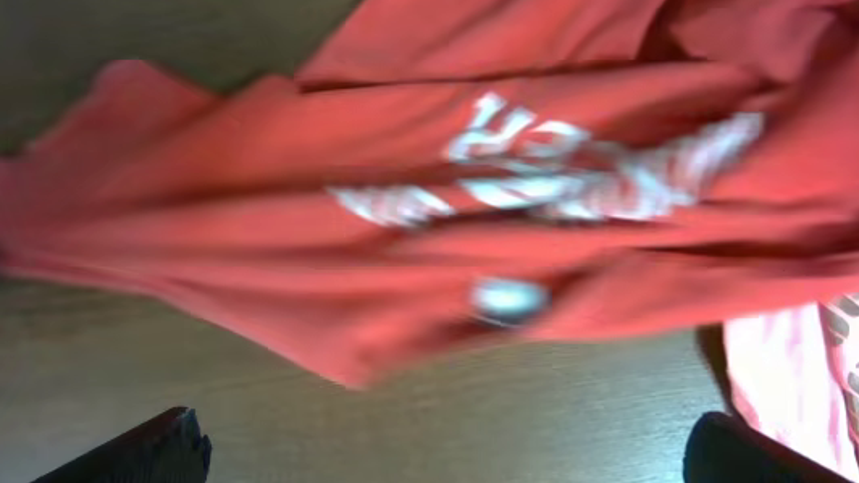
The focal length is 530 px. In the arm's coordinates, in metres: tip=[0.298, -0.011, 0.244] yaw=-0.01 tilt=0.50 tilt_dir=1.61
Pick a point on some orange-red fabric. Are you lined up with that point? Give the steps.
Orange-red fabric: at (170, 201)
Going straight down, the gripper lands at: (456, 326)
Error right in the image ~ -0.192 m
Error up in the image ~ 0.081 m
Image right, in the arm's axes = (cos(yaw), sin(yaw)) = (cos(-0.01), sin(-0.01)) = (1.000, -0.010)
Image up, in the arm's axes = (-sin(yaw), cos(yaw)) = (0.010, 1.000)
Move = error right * image right + error up * image up = -0.192 * (1.000, -0.010) + 0.081 * (0.010, 1.000) = (-0.191, 0.083) m
Goal = tip + move = (0.298, -0.011) + (-0.191, 0.083) = (0.107, 0.072) m
Distance to move = sqrt((-0.191)**2 + 0.083**2) = 0.208 m
Lined up (within 0.02 m)? 0.208 >= 0.02, so no
